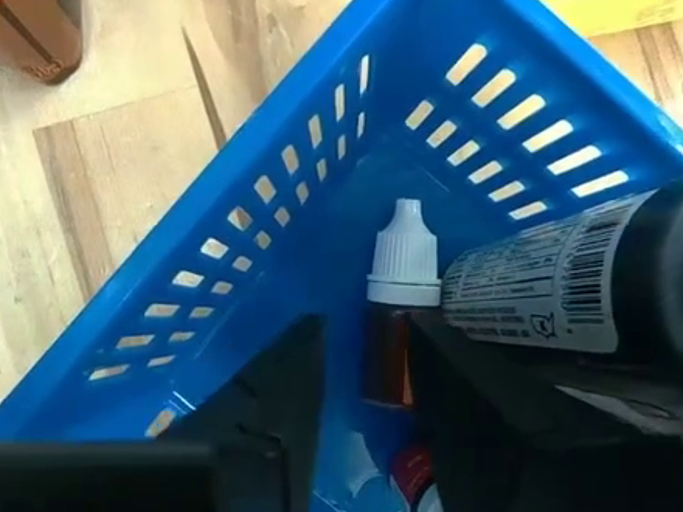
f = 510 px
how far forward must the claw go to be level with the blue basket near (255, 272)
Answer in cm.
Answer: 2 cm.
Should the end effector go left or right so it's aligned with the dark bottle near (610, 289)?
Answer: Right, judging by the image.
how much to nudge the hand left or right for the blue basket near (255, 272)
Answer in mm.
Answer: Should be 28 mm to the left.
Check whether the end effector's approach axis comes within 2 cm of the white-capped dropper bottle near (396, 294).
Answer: Yes.
